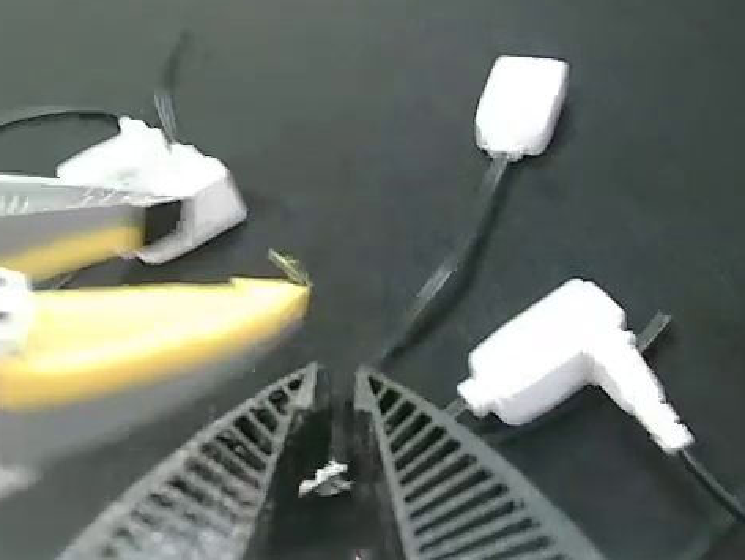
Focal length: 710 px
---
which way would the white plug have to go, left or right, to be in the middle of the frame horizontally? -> left
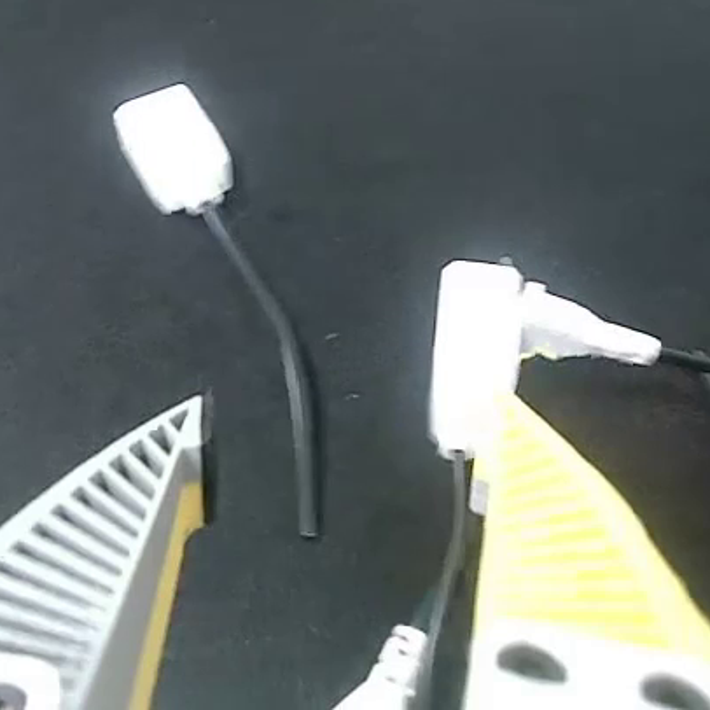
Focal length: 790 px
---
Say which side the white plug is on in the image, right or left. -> left
